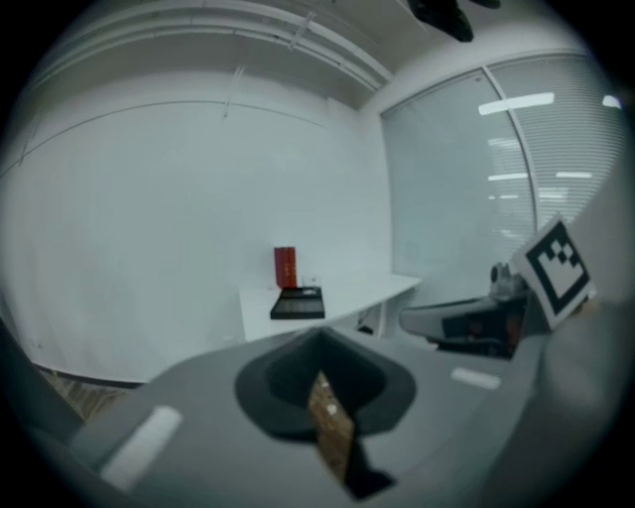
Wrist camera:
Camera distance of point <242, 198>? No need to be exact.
894 millimetres

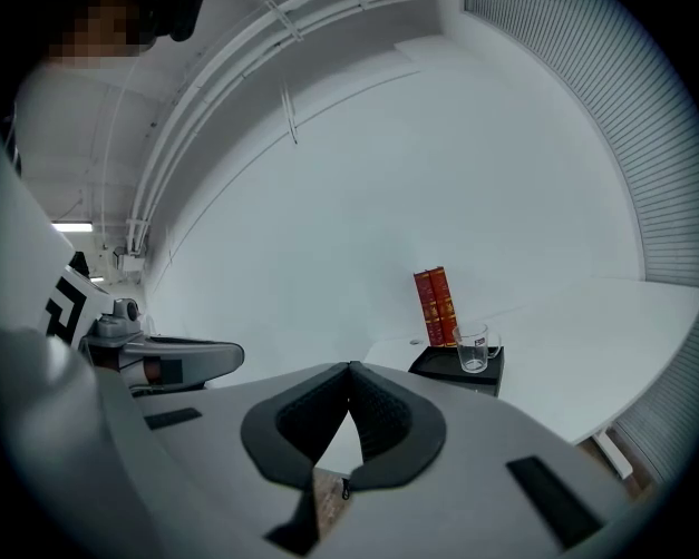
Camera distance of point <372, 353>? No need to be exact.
658 millimetres

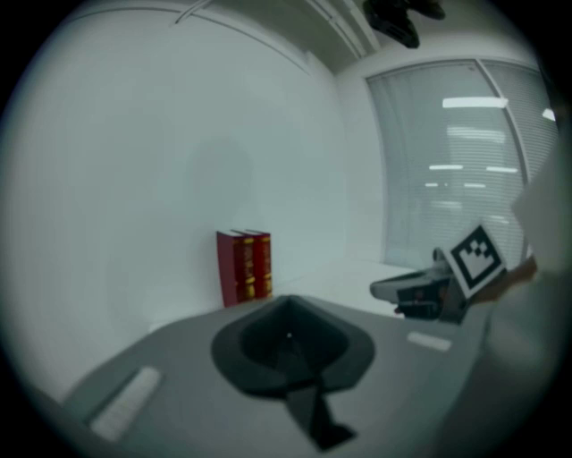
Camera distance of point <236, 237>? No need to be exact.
279 millimetres

